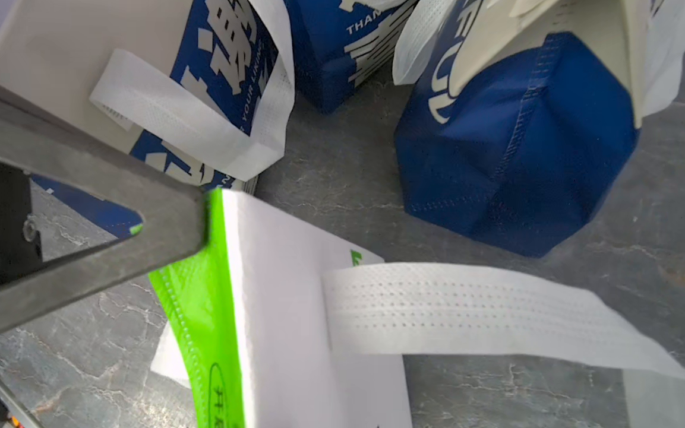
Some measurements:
the spot at x=424, y=54 vs the spot at x=46, y=346 nearer: The spot at x=424, y=54.
the spot at x=372, y=78 depth from viewpoint: 426 mm.
real distance the spot at x=626, y=266 to the spot at x=479, y=251: 103 mm.
nearer to lens (the spot at x=594, y=78 / the spot at x=479, y=251): The spot at x=594, y=78.
the spot at x=626, y=266 behind the spot at x=316, y=242 (depth): 222 mm.
